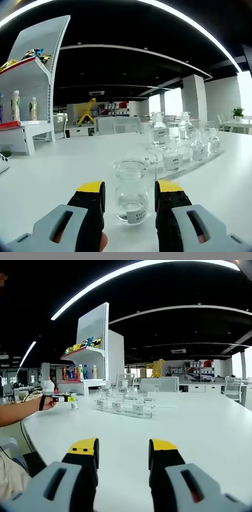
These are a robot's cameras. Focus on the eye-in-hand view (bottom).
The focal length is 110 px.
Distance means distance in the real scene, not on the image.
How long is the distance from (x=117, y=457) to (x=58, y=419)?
347 millimetres

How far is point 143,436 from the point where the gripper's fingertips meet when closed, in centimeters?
19.6

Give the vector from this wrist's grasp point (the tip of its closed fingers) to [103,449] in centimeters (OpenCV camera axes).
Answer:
(-6.3, 9.8, 10.3)

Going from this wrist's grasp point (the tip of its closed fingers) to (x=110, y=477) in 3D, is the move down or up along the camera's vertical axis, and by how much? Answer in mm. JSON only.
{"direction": "down", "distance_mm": 103}

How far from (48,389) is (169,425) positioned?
0.567 m

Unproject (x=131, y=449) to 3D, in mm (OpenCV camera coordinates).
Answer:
(14, 152, 234)

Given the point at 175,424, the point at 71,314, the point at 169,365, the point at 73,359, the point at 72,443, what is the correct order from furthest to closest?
the point at 169,365
the point at 71,314
the point at 73,359
the point at 175,424
the point at 72,443

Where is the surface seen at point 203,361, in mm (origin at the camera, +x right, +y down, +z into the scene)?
(4106, -1296, 4719)

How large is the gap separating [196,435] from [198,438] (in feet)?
0.051

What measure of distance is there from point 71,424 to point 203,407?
65.8cm

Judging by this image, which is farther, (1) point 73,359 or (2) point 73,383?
(1) point 73,359

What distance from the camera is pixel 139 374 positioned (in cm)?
563.3

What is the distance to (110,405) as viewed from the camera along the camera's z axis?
0.541 meters

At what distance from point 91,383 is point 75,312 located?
2512 mm

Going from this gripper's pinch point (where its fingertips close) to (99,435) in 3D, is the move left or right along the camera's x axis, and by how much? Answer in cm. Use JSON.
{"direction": "left", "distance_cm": 8.9}

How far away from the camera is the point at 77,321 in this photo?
2.787 meters

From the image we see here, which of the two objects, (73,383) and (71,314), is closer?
(73,383)

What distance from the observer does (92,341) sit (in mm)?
1244

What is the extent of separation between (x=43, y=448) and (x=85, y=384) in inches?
38.28

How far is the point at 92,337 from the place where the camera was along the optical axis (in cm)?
124.3

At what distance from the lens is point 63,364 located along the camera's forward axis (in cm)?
544.8

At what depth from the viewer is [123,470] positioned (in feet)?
0.528

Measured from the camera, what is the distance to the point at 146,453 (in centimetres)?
21.1

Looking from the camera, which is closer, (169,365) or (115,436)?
(115,436)

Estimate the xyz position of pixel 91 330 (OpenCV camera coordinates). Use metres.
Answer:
(-0.517, -0.833, 1.473)

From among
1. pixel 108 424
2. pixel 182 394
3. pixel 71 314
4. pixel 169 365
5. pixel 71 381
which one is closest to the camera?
pixel 108 424

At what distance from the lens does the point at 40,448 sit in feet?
0.619
